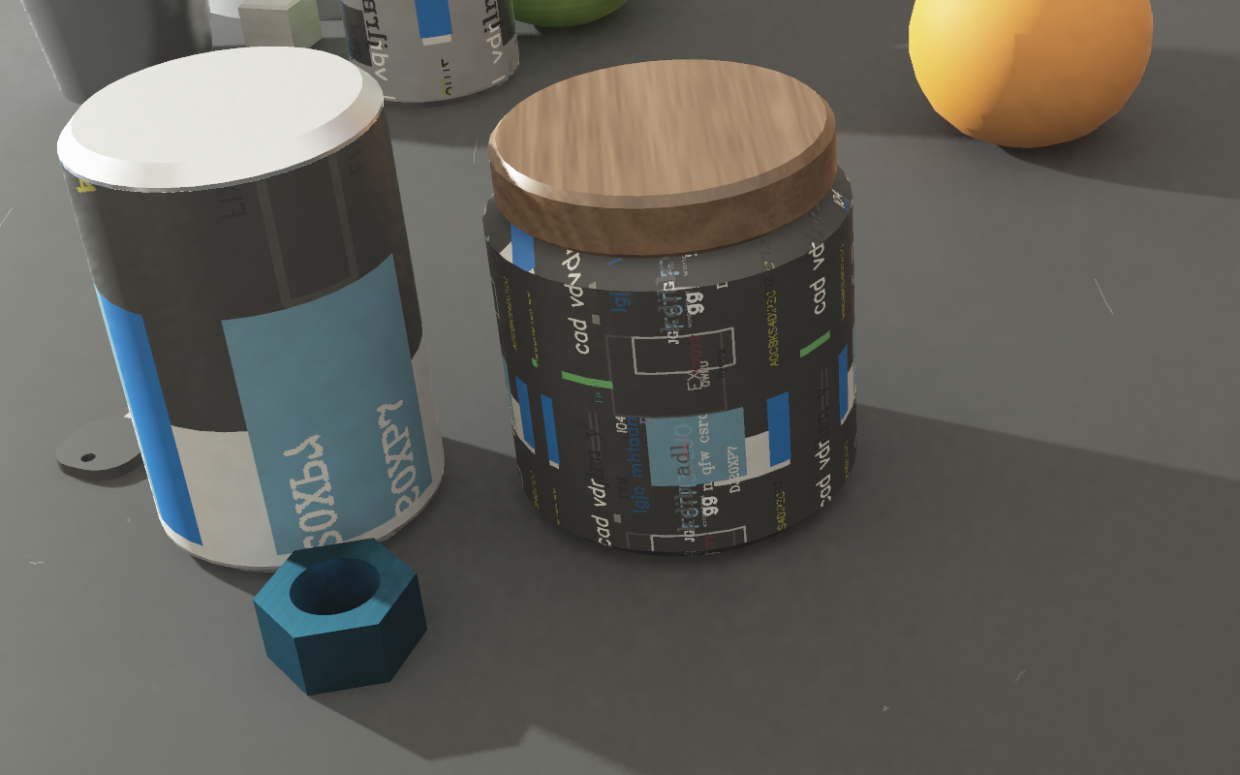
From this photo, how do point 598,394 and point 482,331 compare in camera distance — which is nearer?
point 598,394

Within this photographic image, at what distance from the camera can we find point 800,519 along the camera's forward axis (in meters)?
0.418

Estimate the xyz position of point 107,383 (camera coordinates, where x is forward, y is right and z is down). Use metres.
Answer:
(0.514, -0.151, -0.001)

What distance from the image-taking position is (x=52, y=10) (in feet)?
2.217

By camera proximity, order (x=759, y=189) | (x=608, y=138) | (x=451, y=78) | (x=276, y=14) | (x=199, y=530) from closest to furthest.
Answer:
(x=759, y=189) < (x=608, y=138) < (x=199, y=530) < (x=451, y=78) < (x=276, y=14)

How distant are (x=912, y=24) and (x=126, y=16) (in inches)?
11.94

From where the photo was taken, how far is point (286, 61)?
0.416 meters

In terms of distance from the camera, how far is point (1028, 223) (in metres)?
0.549

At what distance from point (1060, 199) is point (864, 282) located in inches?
3.20

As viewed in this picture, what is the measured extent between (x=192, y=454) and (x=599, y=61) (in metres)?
0.334

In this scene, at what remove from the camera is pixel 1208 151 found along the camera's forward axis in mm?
581

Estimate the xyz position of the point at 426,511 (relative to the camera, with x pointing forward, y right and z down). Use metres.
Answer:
(0.445, -0.049, 0.031)

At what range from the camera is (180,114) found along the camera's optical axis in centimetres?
39.3

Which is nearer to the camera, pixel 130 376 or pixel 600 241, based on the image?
pixel 600 241

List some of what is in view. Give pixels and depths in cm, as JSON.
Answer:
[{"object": "jar", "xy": [675, 303], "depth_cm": 37.6}, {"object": "nut", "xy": [348, 636], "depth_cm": 38.2}]

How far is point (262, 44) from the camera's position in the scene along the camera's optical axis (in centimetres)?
72.7

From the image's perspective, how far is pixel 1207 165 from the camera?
0.572 metres

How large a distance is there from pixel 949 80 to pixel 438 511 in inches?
9.27
